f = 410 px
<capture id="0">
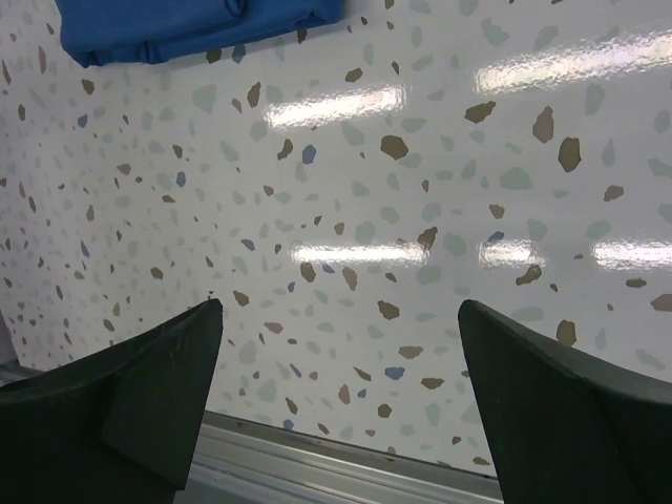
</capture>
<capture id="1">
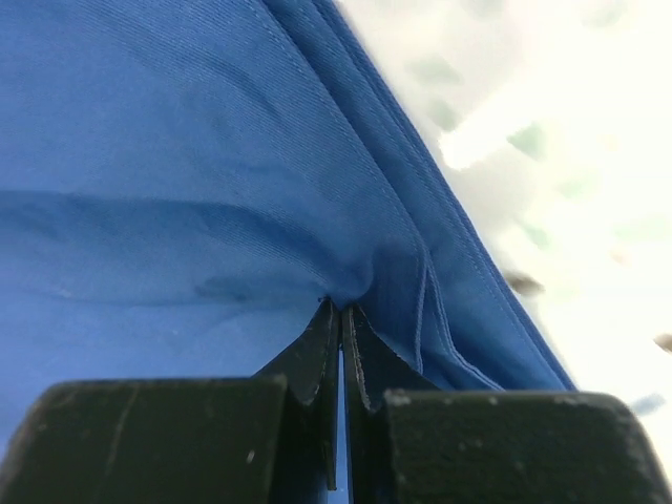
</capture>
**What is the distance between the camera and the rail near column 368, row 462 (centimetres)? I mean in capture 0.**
About 38.7 cm from the camera.

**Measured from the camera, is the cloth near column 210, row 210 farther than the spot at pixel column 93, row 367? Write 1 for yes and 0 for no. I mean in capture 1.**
0

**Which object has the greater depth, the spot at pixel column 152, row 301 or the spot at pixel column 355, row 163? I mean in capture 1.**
I'd go with the spot at pixel column 152, row 301.

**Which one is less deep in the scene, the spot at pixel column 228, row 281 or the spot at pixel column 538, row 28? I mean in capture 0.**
Looks like the spot at pixel column 538, row 28.

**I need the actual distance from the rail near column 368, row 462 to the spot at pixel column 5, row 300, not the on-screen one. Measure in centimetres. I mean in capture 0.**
60.6 cm

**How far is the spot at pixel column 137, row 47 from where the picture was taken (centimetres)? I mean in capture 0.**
About 32.8 cm.

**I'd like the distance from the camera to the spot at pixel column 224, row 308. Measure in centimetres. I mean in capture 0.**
Maybe 41.7 cm.

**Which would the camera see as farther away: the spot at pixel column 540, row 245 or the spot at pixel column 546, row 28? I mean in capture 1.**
The spot at pixel column 540, row 245 sits farther back.

